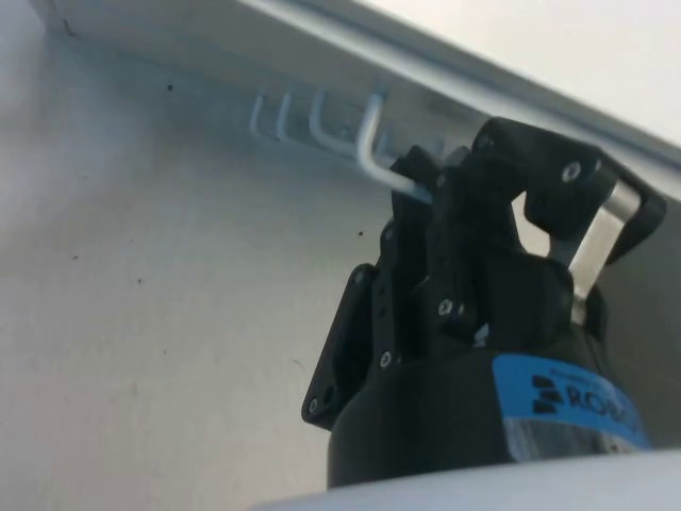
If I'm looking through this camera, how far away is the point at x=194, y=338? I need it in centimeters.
51.6 centimetres
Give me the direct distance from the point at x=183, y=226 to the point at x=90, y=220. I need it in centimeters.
6.5 centimetres
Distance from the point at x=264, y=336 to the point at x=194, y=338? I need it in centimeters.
5.6 centimetres
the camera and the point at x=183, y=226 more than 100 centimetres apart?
no
